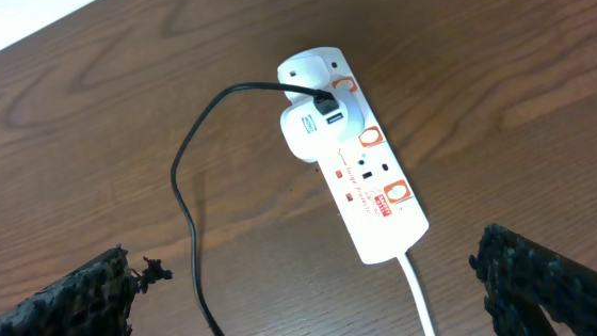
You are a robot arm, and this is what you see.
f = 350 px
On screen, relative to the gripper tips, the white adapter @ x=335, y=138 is higher.
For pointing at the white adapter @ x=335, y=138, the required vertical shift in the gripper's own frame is down.
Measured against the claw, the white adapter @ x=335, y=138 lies right.
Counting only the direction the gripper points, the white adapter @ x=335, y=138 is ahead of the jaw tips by 0.20 m.
